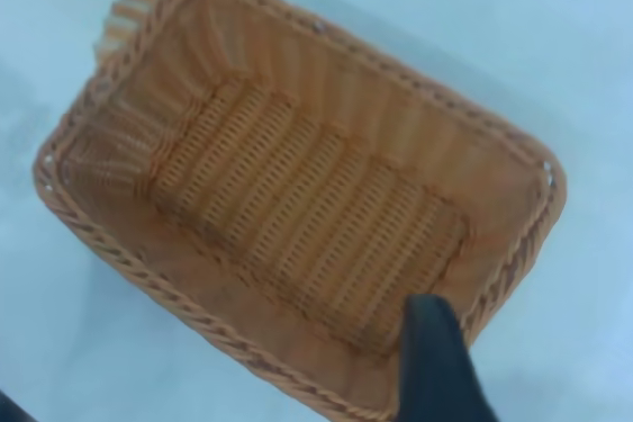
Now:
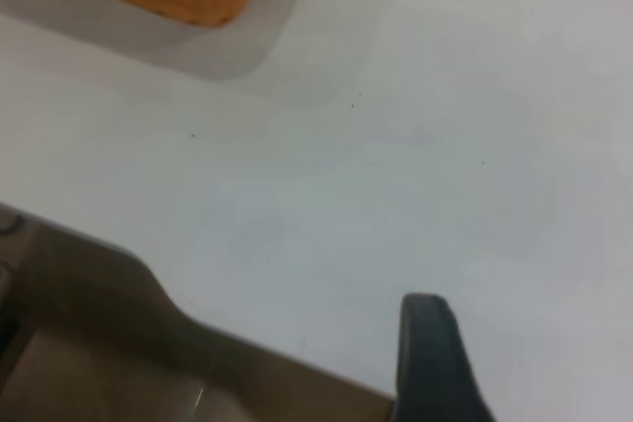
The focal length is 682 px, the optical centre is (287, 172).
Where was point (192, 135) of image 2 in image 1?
out of view
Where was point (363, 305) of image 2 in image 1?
out of view
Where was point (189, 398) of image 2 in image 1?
out of view
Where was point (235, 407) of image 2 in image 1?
out of view
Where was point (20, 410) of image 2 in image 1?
out of view
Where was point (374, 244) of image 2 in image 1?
out of view
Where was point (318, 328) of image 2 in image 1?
out of view
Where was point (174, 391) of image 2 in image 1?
out of view
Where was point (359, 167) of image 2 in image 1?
out of view
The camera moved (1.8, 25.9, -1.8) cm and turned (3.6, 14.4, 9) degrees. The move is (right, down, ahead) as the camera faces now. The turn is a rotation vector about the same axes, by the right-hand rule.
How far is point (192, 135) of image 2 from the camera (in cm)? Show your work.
Same point in image 1: out of view, so can't triangulate
Depth by eye ≈ 45.0 cm
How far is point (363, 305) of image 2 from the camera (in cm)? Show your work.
Same point in image 1: out of view, so can't triangulate
Depth by eye ≈ 41.4 cm
